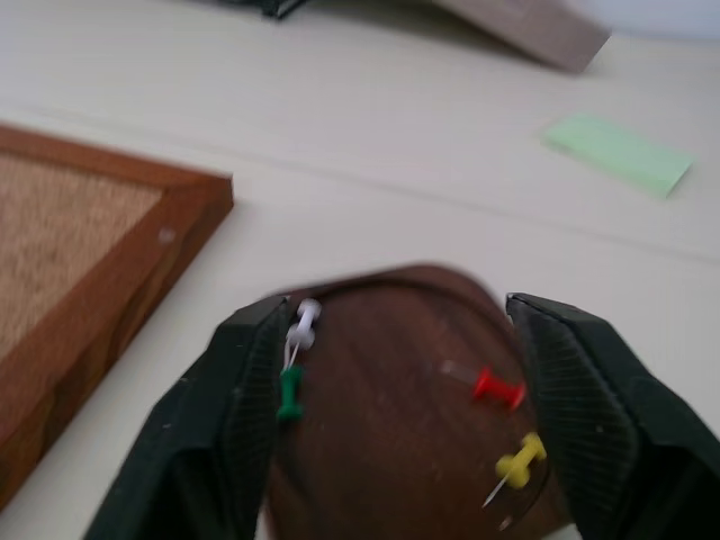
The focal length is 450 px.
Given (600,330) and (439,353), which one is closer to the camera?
(600,330)

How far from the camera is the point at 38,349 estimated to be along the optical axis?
11.6 cm

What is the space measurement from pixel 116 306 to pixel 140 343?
0.052 ft

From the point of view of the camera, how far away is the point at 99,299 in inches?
5.12

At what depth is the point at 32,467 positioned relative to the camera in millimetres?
106

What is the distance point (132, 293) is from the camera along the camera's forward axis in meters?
0.13

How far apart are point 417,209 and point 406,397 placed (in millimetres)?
106

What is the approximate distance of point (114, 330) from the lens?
0.421ft

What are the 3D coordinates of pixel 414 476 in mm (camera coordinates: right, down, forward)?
(15, 52, 112)

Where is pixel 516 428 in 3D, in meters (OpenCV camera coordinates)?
(0.046, 0.045, 0.125)

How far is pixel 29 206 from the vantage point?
0.520 ft

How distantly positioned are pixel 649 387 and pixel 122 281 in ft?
0.45

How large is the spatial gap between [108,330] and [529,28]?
38.0 cm

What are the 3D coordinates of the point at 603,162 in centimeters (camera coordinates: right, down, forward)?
(15.2, -6.6, 26.8)

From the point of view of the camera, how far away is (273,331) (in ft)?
0.29

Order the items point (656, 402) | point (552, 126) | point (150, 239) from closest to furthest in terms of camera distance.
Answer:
point (656, 402) → point (150, 239) → point (552, 126)

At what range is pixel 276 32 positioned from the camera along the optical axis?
362mm

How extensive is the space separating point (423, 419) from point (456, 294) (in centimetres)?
5.1

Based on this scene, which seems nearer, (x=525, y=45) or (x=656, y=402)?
(x=656, y=402)

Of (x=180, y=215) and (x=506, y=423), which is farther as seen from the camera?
(x=180, y=215)

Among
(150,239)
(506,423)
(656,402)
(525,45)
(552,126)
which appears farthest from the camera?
(525,45)

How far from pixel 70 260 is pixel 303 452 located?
9.8 centimetres

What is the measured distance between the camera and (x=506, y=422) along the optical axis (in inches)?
4.95
